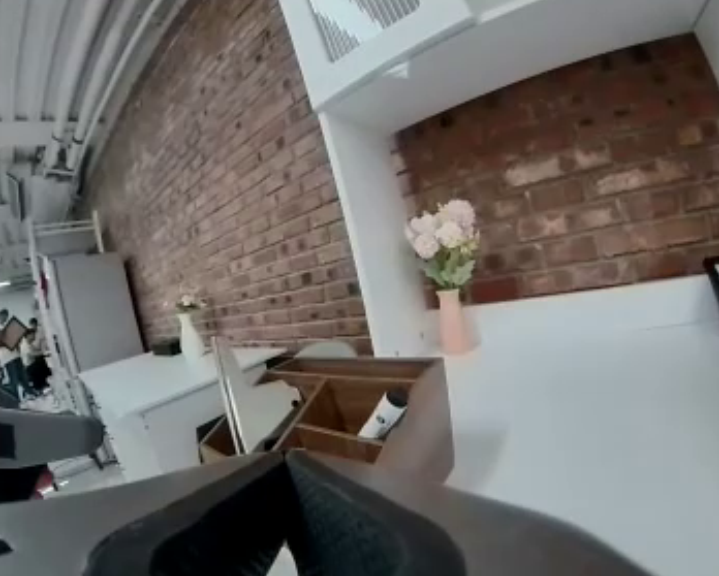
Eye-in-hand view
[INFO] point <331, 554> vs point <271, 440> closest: point <331, 554>
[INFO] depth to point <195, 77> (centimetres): 117.3
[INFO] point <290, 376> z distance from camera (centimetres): 32.7
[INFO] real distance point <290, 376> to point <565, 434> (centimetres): 30.6
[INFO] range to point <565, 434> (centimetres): 30.1
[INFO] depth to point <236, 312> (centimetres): 128.2
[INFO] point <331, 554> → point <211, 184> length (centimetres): 142.0
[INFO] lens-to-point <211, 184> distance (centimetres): 122.8
